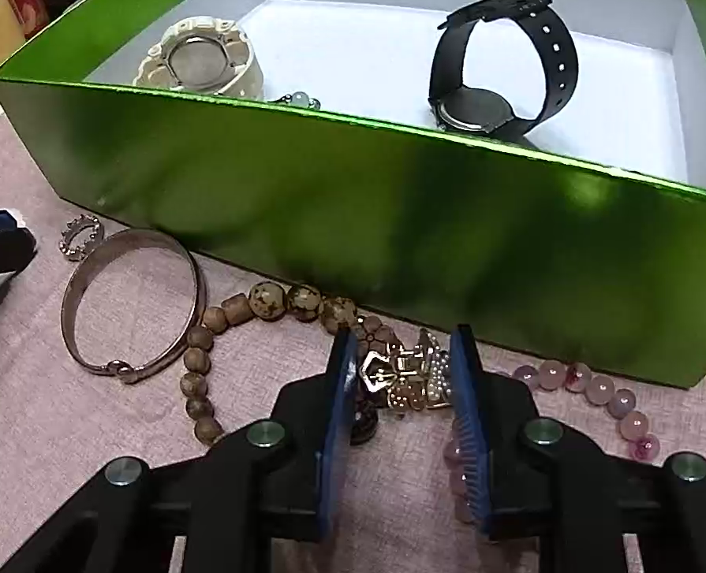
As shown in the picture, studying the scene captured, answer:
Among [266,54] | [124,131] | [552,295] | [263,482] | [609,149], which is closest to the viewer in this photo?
[263,482]

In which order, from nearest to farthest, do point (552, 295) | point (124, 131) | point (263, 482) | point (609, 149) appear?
1. point (263, 482)
2. point (552, 295)
3. point (124, 131)
4. point (609, 149)

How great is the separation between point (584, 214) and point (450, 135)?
0.03 metres

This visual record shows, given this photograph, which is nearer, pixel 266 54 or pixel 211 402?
pixel 211 402

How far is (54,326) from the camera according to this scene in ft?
0.54

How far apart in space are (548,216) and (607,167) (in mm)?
16

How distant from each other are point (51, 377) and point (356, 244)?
0.12 metres

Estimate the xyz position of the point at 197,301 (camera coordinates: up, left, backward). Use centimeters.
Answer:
(-0.6, 5.2, -15.7)

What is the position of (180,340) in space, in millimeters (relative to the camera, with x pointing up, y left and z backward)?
(-19, 56, -151)

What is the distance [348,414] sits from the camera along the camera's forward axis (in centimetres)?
9.9

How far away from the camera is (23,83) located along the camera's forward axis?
0.13m

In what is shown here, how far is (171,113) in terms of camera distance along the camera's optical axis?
109 millimetres

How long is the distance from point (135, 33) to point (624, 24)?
266mm

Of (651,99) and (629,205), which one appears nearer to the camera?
(629,205)

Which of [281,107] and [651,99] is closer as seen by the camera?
[281,107]

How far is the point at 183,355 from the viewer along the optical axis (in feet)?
0.50

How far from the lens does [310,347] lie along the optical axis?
14.6 cm

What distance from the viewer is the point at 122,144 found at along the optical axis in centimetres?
13.2

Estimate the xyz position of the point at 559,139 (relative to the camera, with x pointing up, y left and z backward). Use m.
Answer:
(0.059, -0.084, -0.179)

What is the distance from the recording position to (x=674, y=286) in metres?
0.09

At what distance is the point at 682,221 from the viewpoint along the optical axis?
0.235 feet

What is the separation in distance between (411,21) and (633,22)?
0.423 ft
